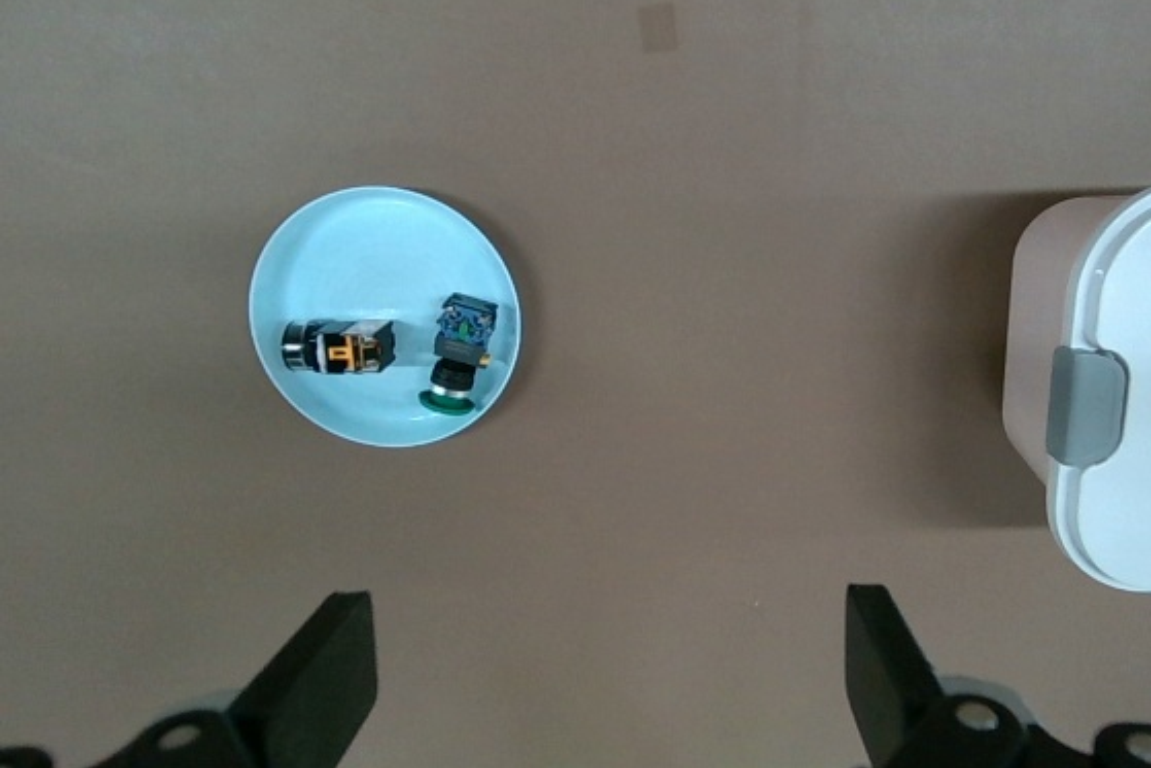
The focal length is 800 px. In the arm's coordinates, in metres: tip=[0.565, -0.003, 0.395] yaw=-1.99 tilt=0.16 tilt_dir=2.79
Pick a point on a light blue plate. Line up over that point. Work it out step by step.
Light blue plate: at (373, 252)
Where the gripper would land: (643, 249)
Gap right in the picture ≈ -0.187 m
Gap up in the picture ≈ 0.002 m
Picture right, in the arm's axes = (cos(yaw), sin(yaw)) = (cos(-1.99), sin(-1.99)) = (-0.407, -0.913)
Picture up, in the arm's axes = (-sin(yaw), cos(yaw)) = (0.913, -0.407)
Move = gap right × picture right + gap up × picture up = -0.187 × (-0.407, -0.913) + 0.002 × (0.913, -0.407) = (0.078, 0.170) m
Target = tip + move = (0.565, -0.003) + (0.078, 0.170) = (0.643, 0.167) m
Distance to move = √(0.078² + 0.170²) = 0.187 m
Lined up before moving (within 0.02 m)? 0.187 ≥ 0.02, so no
